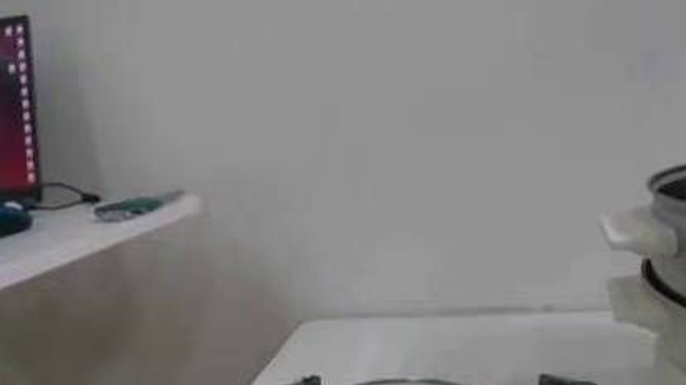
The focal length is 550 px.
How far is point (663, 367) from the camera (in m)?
0.415
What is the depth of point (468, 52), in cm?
68.2
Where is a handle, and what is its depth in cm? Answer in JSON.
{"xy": [636, 234], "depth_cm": 39.0}
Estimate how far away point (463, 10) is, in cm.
66.8
